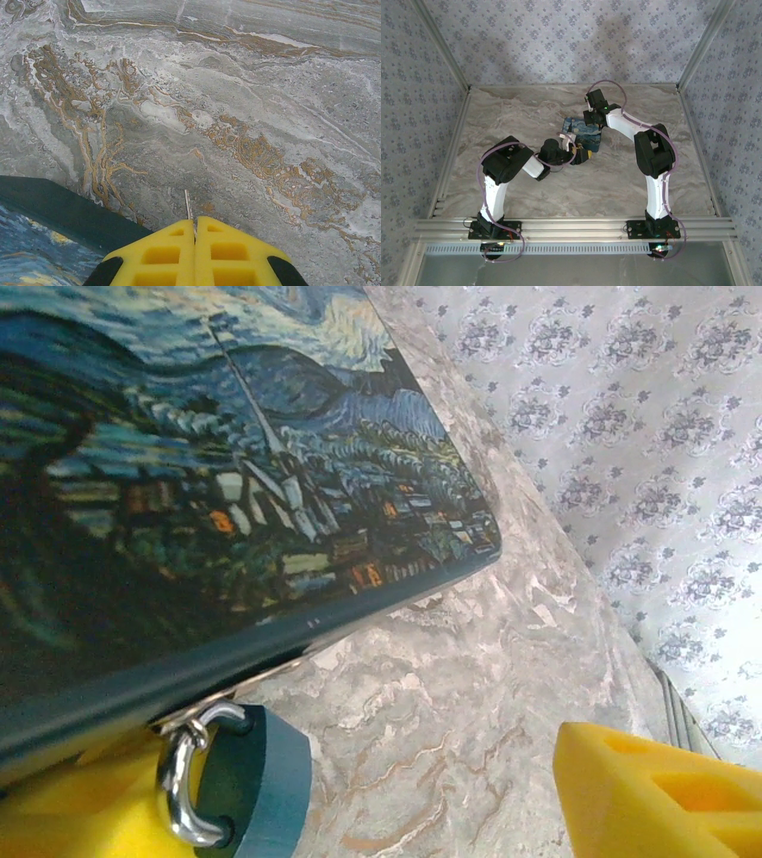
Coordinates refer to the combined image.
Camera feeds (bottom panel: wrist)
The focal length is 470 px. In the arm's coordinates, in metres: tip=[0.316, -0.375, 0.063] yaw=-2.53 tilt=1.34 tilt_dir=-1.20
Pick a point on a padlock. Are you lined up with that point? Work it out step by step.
Padlock: pixel (244, 788)
Spot straight below the gripper: (255, 806)
Error right in the image ≈ -0.022 m
Error up in the image ≈ -0.011 m (measured parallel to the ground, though from here the point appears above the landing spot)
Image right, in the arm's axes = (cos(yaw), sin(yaw)) = (cos(-2.53), sin(-2.53)) = (-0.819, -0.574)
Image up, in the arm's axes = (-sin(yaw), cos(yaw)) = (0.574, -0.819)
Move = error right × image right + error up × image up = -0.022 × (-0.819, -0.574) + (-0.011) × (0.574, -0.819) = (0.012, 0.022) m
Goal = tip + move = (0.316, -0.375) + (0.012, 0.022) = (0.328, -0.353) m
Length of the move = √(0.012² + 0.022²) = 0.025 m
Lined up (within 0.02 m)? 0.025 ≥ 0.02, so no
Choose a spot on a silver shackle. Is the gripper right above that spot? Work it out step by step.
Silver shackle: pixel (179, 782)
Spot straight below the gripper: (255, 806)
Error right in the image ≈ -0.036 m
Error up in the image ≈ -0.015 m (measured parallel to the ground, though from here the point appears above the landing spot)
Image right, in the arm's axes = (cos(yaw), sin(yaw)) = (cos(-2.53), sin(-2.53)) = (-0.819, -0.574)
Image up, in the arm's axes = (-sin(yaw), cos(yaw)) = (0.574, -0.819)
Move = error right × image right + error up × image up = -0.036 × (-0.819, -0.574) + (-0.015) × (0.574, -0.819) = (0.021, 0.033) m
Goal = tip + move = (0.316, -0.375) + (0.021, 0.033) = (0.337, -0.342) m
Length of the move = √(0.021² + 0.033²) = 0.039 m
Lined up (within 0.02 m)? 0.039 ≥ 0.02, so no
